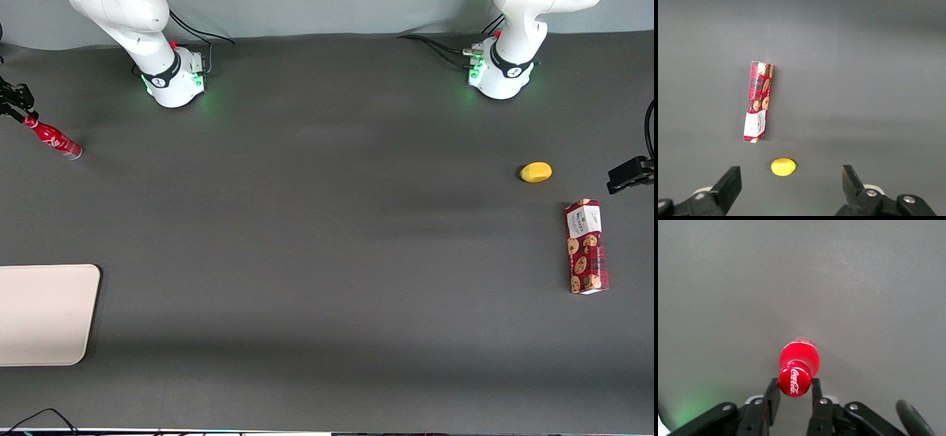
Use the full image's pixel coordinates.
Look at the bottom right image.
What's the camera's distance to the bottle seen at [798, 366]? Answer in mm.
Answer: 140
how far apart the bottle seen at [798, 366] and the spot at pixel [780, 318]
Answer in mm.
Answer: 200
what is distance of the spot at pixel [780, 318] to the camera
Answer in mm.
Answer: 330
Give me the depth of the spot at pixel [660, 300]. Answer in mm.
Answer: 338
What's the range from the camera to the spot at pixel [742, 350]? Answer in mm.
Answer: 334
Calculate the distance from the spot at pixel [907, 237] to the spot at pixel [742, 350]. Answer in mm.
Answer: 373
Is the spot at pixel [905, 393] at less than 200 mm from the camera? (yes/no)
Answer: no
